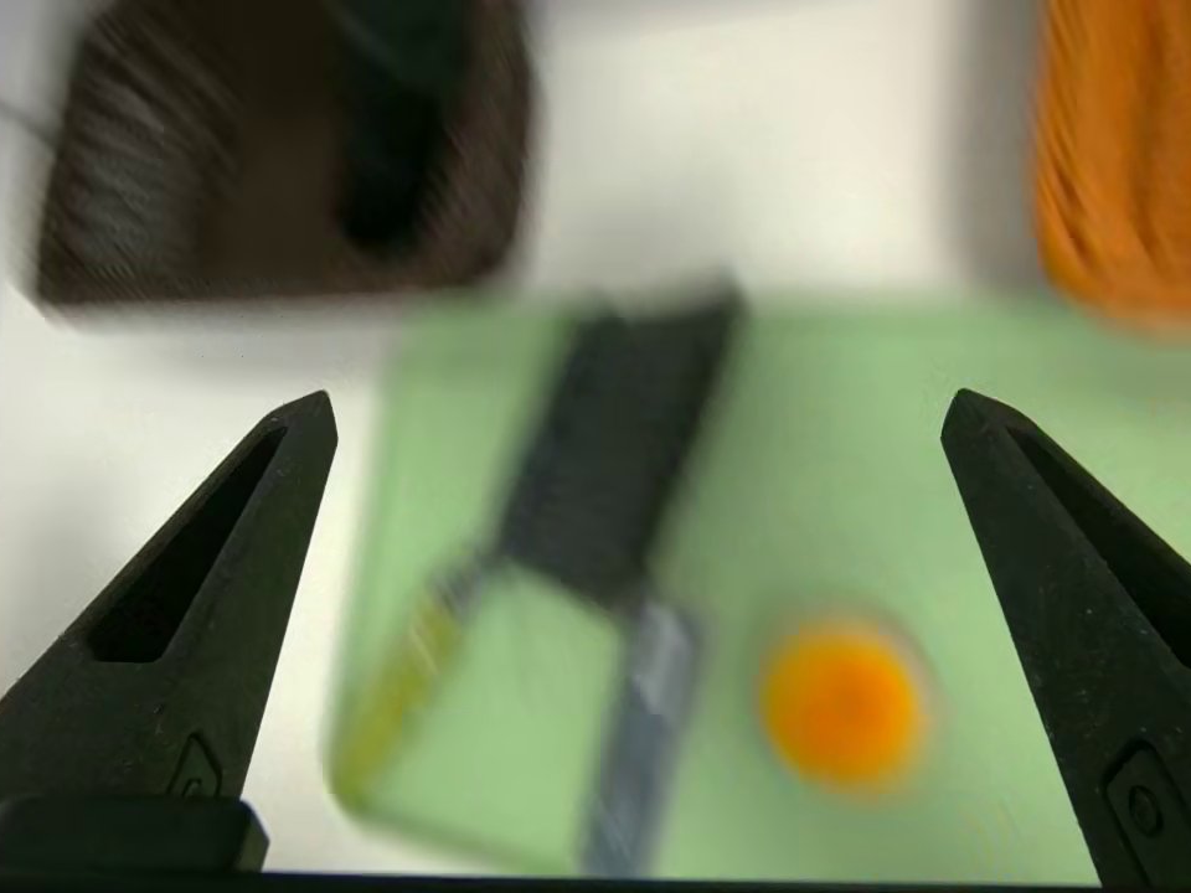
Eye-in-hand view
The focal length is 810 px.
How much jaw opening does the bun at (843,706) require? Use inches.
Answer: 2.2 in
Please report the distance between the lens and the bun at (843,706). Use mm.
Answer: 293 mm
